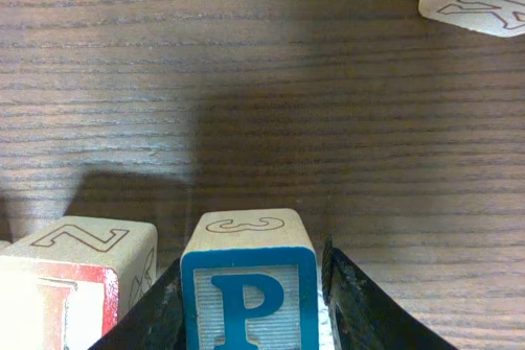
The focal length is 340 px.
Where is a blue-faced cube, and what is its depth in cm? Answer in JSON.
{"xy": [248, 256], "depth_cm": 7.4}
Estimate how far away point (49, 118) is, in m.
0.099
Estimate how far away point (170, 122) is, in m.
0.099
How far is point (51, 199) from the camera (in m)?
0.103
